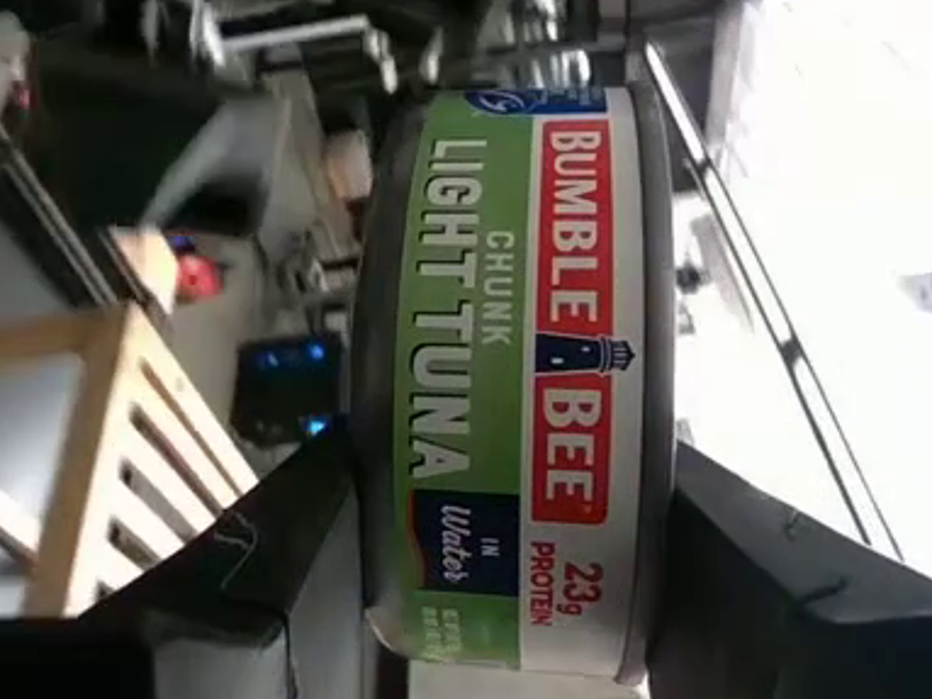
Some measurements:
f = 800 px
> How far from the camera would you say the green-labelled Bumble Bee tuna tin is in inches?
~3.3 in.
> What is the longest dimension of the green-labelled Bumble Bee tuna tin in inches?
~2.8 in.
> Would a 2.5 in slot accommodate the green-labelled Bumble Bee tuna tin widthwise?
Yes.
